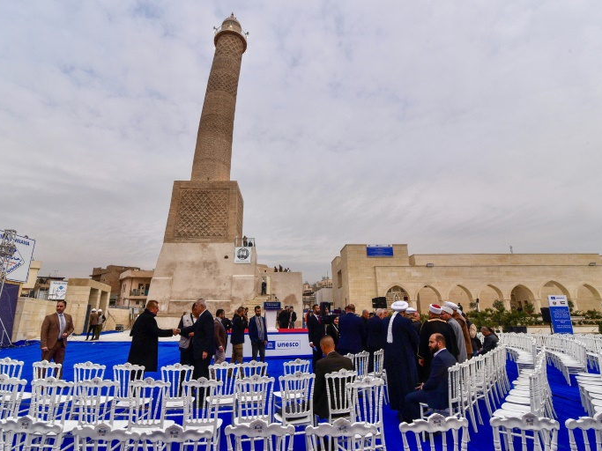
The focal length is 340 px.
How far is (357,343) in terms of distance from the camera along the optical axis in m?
5.45

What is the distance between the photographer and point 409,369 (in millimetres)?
3983

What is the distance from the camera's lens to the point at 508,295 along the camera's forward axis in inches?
1074

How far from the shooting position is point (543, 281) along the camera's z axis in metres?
27.3

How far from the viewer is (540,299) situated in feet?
95.7

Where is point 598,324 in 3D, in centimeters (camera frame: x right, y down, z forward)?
(1396, 467, 1674)

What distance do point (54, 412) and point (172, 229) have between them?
1461 centimetres

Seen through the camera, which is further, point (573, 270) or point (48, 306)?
point (573, 270)

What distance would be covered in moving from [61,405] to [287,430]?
3700 millimetres

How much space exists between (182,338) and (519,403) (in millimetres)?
4023

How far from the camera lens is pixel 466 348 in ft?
17.7

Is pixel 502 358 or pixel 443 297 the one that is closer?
pixel 502 358

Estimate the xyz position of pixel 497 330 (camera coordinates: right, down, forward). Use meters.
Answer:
(9.38, 5.06, 16.85)

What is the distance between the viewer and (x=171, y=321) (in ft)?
47.7

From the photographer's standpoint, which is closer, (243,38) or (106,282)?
(243,38)

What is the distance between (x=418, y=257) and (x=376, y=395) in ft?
95.0

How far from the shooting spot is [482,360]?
13.0 feet

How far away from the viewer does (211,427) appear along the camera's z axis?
8.22 ft

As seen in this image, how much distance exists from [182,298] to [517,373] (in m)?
12.8

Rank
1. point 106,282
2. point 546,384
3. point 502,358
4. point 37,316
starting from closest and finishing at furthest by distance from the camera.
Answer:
point 546,384 < point 502,358 < point 37,316 < point 106,282

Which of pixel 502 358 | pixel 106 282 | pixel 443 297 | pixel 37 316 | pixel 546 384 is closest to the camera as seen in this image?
pixel 546 384

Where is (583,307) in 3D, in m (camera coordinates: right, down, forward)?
(24.90, 7.31, 31.47)

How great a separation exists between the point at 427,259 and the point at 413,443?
29.3 meters
